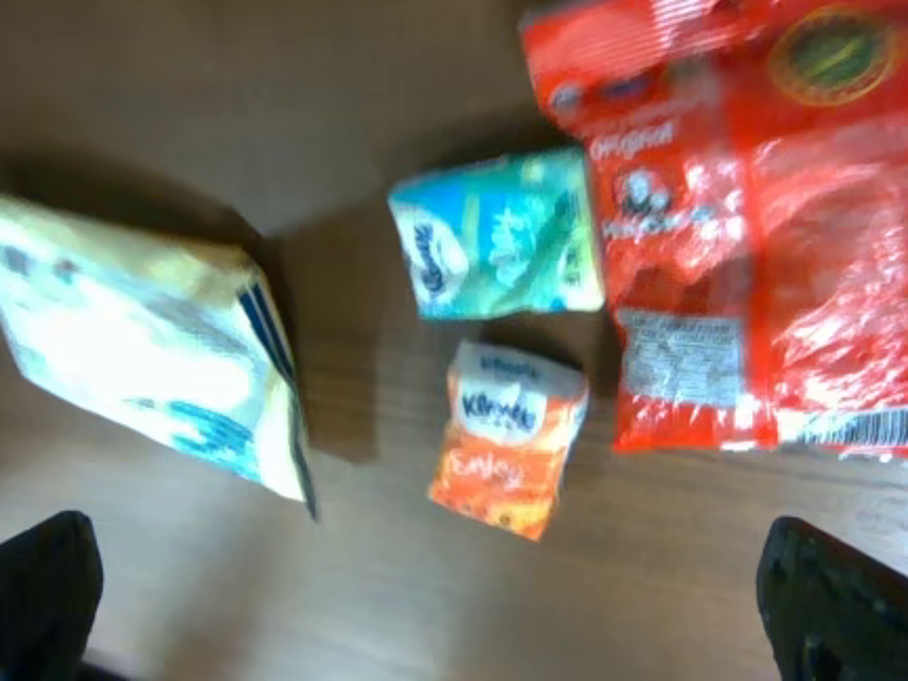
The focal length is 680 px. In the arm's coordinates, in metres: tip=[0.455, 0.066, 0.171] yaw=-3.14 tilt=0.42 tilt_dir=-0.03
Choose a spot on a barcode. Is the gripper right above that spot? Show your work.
Barcode: at (892, 427)
Spot straight below the gripper: (619, 240)
Error right in the picture ≈ 0.087 m
Error up in the picture ≈ -0.047 m
Picture right, in the arm's axes = (cos(yaw), sin(yaw)) = (cos(-3.14), sin(-3.14)) = (-1.000, -0.002)
Picture up, in the arm's axes = (-sin(yaw), cos(yaw)) = (0.002, -1.000)
Move = error right * picture right + error up * picture up = 0.087 * (-1.000, -0.002) + (-0.047) * (0.002, -1.000) = (-0.087, 0.047) m
New position = tip + move = (0.455, 0.066) + (-0.087, 0.047) = (0.368, 0.113) m
Length of the move = sqrt((-0.087)^2 + 0.047^2) = 0.099 m
Lined up (within 0.02 m)? 0.099 >= 0.02, so no
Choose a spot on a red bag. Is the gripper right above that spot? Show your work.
Red bag: at (749, 78)
Spot straight below the gripper: (619, 240)
Error right in the picture ≈ 0.029 m
Error up in the picture ≈ 0.051 m
Picture right, in the arm's axes = (cos(yaw), sin(yaw)) = (cos(-3.14), sin(-3.14)) = (-1.000, -0.002)
Picture up, in the arm's axes = (-sin(yaw), cos(yaw)) = (0.002, -1.000)
Move = error right * picture right + error up * picture up = 0.029 * (-1.000, -0.002) + 0.051 * (0.002, -1.000) = (-0.029, -0.051) m
New position = tip + move = (0.455, 0.066) + (-0.029, -0.051) = (0.426, 0.015) m
Length of the move = sqrt((-0.029)^2 + (-0.051)^2) = 0.059 m
Lined up (within 0.02 m)? 0.059 >= 0.02, so no
